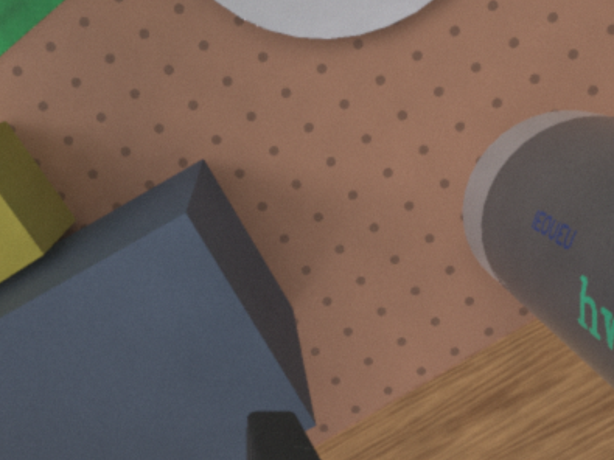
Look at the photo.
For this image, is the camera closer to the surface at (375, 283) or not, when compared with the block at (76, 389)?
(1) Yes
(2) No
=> 2
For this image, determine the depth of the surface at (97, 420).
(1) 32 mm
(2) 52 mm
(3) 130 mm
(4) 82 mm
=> 3
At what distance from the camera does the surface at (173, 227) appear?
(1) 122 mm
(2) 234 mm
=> 1
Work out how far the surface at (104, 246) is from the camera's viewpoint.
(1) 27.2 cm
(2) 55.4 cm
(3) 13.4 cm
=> 3
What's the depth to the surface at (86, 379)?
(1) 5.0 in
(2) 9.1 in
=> 1
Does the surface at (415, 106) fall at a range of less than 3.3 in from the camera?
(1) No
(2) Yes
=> 1
